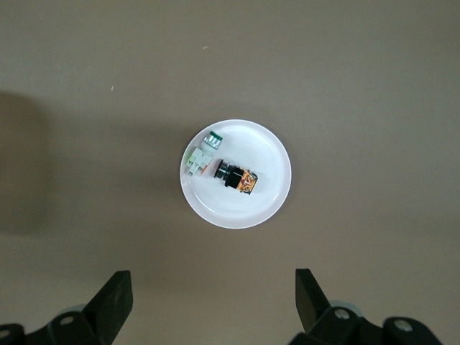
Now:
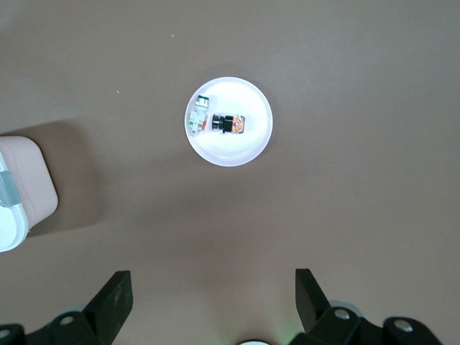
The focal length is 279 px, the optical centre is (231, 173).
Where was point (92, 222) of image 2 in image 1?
[22, 232]
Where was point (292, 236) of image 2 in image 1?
[262, 326]
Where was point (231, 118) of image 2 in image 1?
[242, 172]
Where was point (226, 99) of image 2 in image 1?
[242, 146]
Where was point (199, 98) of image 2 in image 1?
[211, 134]
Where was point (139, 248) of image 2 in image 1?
[72, 281]
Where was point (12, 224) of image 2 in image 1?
out of view
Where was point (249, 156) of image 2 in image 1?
[248, 221]
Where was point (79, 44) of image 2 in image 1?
[82, 12]
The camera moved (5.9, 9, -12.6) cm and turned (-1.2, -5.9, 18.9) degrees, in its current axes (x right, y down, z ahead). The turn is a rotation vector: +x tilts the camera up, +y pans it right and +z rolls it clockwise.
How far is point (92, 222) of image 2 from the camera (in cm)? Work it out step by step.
Same point in image 1: (22, 232)
Lens distortion: small
With the camera's turn undone = (22, 232) rotated by (1.2, 5.9, -18.9) degrees = (91, 278)
Shift in y = 278 - 222 = 56 px
Pixels from centre = 278 - 173 = 105 px
Depth = (focal length * move down - pixels from centre * move ahead) / shift = (279 * 9 - 105 * (-12.6)) / 56 = (2511 - (-1323)) / 56 = 3834 / 56 = 68.5 cm
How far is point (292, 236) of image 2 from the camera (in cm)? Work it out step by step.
Same point in image 1: (262, 326)
Lens distortion: small
With the camera's turn undone = (262, 326) rotated by (1.2, 5.9, -18.9) degrees = (339, 299)
Shift in y = 299 - 236 = 63 px
Pixels from centre = 299 - 173 = 126 px
Depth = (focal length * move down - pixels from centre * move ahead) / shift = (279 * 9 - 126 * (-12.6)) / 63 = (2511 - (-1587.6)) / 63 = 4098.6 / 63 = 65.1 cm
